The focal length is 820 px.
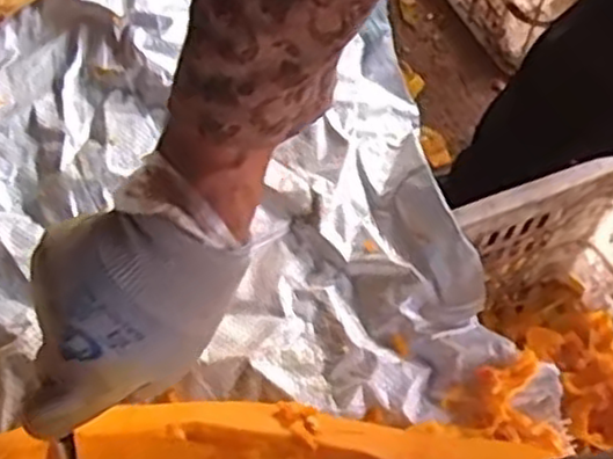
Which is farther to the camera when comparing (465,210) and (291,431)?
(465,210)

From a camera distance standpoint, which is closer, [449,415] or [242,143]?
[242,143]

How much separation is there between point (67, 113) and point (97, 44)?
0.074 metres

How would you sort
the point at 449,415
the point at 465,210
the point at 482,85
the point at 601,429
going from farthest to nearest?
the point at 482,85
the point at 601,429
the point at 465,210
the point at 449,415

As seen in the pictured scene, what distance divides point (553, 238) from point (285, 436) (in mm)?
407

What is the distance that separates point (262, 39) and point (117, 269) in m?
0.121

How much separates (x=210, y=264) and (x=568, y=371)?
51.7 centimetres

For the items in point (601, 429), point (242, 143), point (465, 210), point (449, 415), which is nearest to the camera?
point (242, 143)

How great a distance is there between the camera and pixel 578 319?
81.6 cm

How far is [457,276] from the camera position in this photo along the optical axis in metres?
0.522

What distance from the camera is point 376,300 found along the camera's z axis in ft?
1.744

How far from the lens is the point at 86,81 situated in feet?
2.010

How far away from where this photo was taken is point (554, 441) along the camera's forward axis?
0.478 meters

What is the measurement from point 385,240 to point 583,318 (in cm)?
35.1

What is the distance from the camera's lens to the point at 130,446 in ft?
1.443

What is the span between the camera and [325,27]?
0.338 meters

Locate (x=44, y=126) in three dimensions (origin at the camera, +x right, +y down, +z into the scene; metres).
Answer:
(-0.192, -0.075, 0.585)

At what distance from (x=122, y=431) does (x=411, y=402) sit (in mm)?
174

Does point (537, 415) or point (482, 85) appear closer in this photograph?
point (537, 415)

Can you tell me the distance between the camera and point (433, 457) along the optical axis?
440 millimetres

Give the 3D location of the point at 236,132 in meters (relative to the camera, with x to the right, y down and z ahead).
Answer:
(-0.030, -0.042, 0.348)

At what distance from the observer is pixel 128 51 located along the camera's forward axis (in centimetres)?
61.6

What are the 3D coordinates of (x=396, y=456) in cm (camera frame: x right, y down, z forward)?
(4.7, 11.9, 43.9)
